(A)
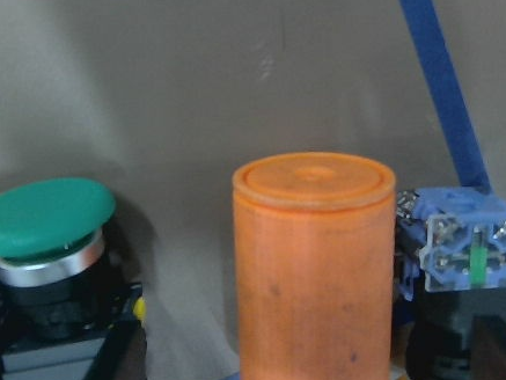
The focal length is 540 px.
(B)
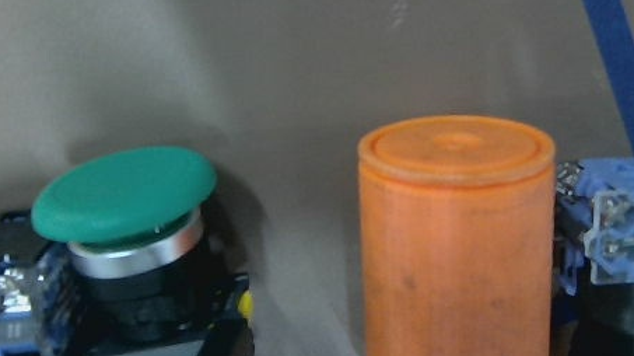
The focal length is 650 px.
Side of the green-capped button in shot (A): left.
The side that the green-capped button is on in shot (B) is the left.
